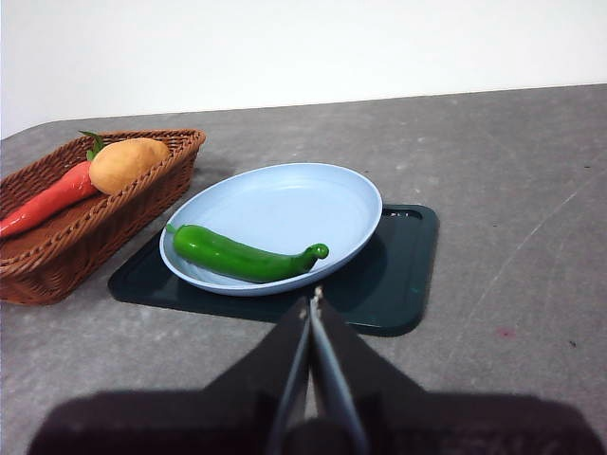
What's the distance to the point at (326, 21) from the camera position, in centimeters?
67.8cm

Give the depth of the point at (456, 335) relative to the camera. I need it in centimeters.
27.6cm

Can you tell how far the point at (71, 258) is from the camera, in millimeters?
352mm

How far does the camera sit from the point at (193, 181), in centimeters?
54.9cm

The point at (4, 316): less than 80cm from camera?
Yep

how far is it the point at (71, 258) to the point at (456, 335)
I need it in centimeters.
30.3cm

